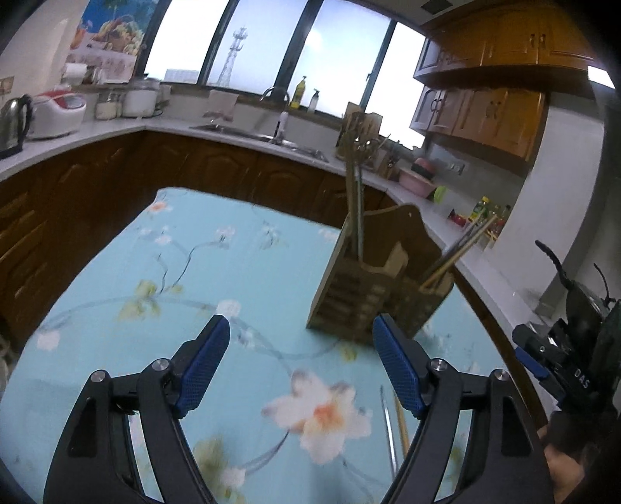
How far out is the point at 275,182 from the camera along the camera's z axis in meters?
1.226

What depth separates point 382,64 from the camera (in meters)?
1.406

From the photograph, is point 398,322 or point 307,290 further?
point 307,290

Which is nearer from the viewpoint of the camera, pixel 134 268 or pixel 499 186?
pixel 134 268

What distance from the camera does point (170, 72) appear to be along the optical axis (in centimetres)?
136.0

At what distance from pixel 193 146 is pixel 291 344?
3.953 ft

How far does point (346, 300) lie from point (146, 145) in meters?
1.393

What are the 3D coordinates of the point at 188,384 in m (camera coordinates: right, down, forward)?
(-0.037, 0.044, 0.066)

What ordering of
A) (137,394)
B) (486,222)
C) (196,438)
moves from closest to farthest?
(137,394), (196,438), (486,222)

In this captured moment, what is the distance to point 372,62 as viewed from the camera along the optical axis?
1.416m

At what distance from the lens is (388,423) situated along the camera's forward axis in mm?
206

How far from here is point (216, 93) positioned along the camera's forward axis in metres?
1.373

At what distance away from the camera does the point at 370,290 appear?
261 millimetres

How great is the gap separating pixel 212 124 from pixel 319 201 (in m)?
0.956

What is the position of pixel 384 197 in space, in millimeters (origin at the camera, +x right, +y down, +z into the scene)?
(474, -315, 1236)

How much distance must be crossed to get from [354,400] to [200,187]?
1283mm

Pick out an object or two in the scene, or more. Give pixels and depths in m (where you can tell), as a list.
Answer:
- thin metal utensil (389,437): 0.191 m
- wooden utensil holder (378,282): 0.254 m
- blue floral tablecloth (217,271): 0.339 m
- wooden chopstick (401,423): 0.208 m
- sink (255,136)
- rice cooker (58,113)

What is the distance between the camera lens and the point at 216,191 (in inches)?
48.85
